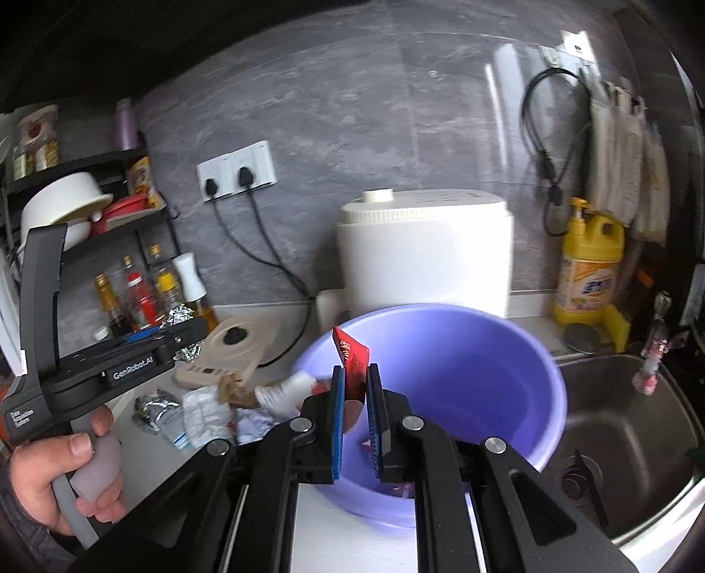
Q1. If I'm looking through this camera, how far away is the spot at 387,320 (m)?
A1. about 0.253 metres

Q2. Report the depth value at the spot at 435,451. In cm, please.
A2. about 6.2 centimetres

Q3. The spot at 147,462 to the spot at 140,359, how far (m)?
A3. about 0.342 metres

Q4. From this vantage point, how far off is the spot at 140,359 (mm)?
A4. about 107 millimetres

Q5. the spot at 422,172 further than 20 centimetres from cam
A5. yep

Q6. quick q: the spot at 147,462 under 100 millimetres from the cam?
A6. nope

